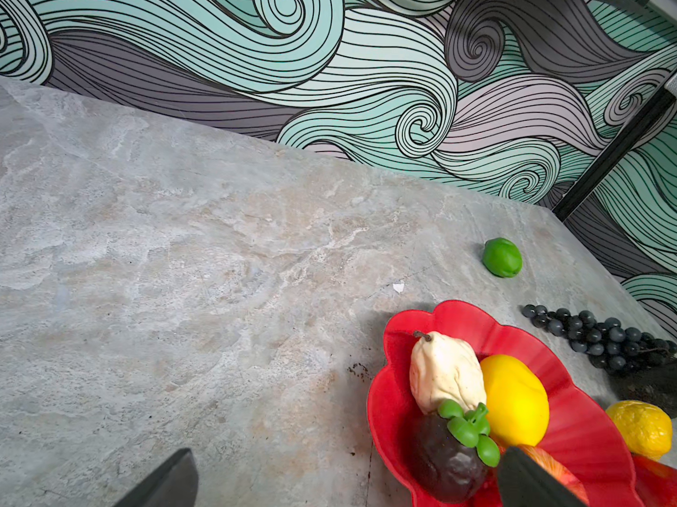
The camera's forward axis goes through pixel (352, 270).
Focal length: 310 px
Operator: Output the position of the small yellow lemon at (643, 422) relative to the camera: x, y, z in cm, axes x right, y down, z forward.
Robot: (31.3, 14.0, 33.0)
